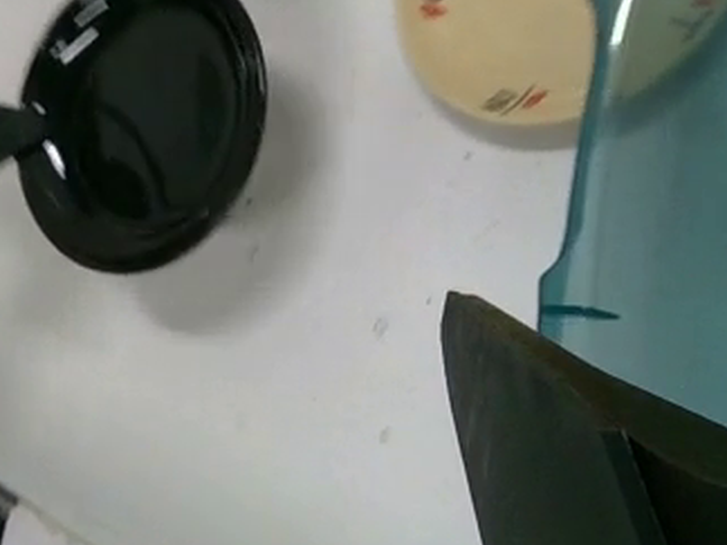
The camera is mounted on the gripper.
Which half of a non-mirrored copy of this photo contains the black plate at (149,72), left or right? left
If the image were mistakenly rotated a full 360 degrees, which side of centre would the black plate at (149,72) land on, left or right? left
